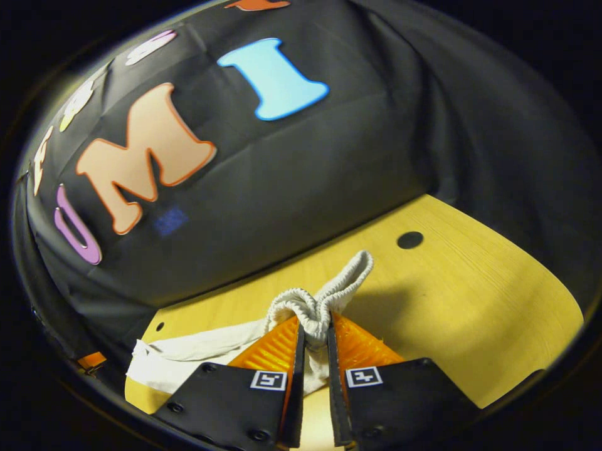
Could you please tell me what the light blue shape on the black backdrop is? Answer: The letter I
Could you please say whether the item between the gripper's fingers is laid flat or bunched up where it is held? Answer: It is bunched up where the fingers pinch it.
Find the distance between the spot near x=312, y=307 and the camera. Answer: 5.2in
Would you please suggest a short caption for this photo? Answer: Robot gripper holding white fabric
